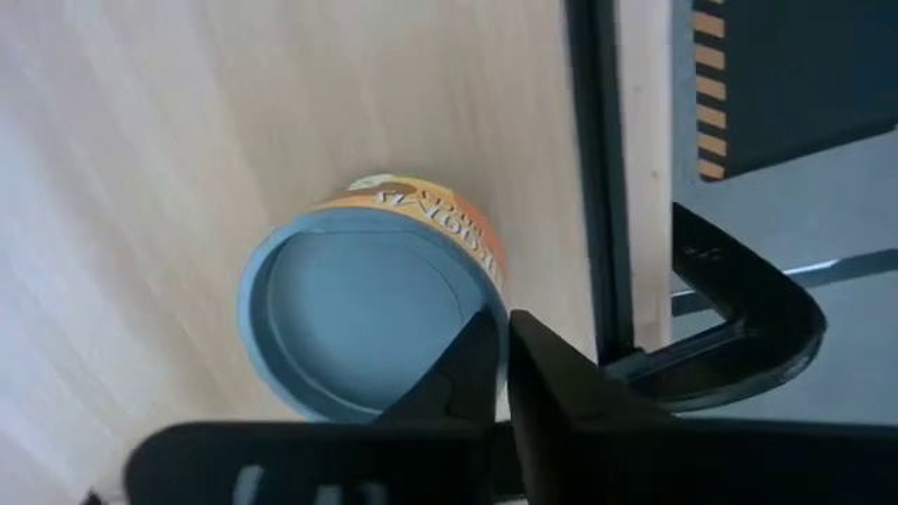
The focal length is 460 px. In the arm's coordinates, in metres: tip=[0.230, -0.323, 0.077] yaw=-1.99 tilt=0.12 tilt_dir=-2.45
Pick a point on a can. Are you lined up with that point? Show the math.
Can: pixel (372, 316)
Going straight down, the gripper lands at: (472, 264)
Offset right in the image ~ -0.030 m
Offset up in the image ~ -0.001 m
Image right, in the arm's axes = (cos(yaw), sin(yaw)) = (cos(-1.99), sin(-1.99)) = (-0.407, -0.913)
Image up, in the arm's axes = (-sin(yaw), cos(yaw)) = (0.913, -0.407)
Move = offset right * image right + offset up * image up = -0.030 * (-0.407, -0.913) + (-0.001) * (0.913, -0.407) = (0.011, 0.028) m
Goal = tip + move = (0.230, -0.323) + (0.011, 0.028) = (0.241, -0.295) m
Distance to move = sqrt(0.011**2 + 0.028**2) = 0.030 m
Lined up (within 0.02 m)? 0.030 >= 0.02, so no
